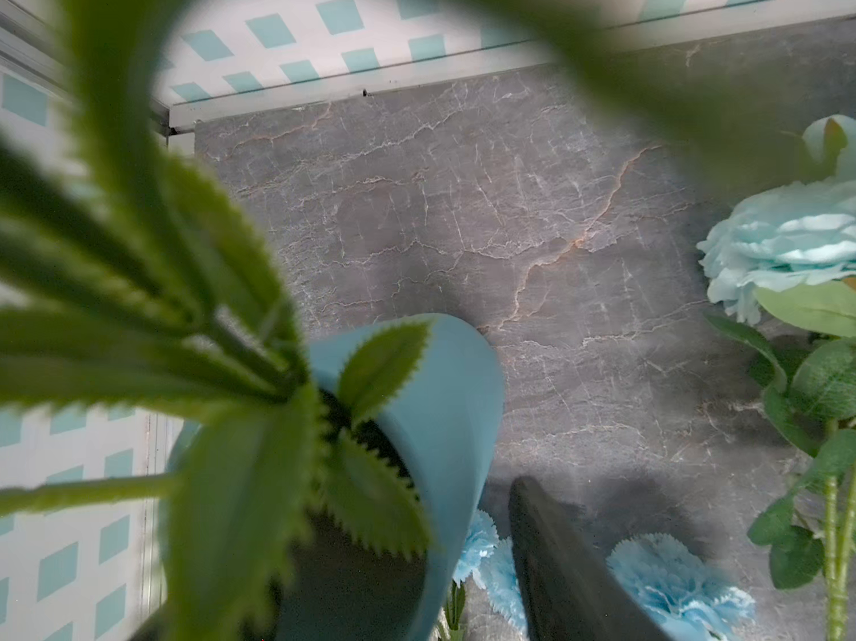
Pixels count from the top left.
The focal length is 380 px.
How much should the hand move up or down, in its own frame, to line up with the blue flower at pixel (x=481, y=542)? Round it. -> down: 15cm
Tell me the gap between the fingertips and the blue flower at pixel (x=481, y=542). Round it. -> 18cm
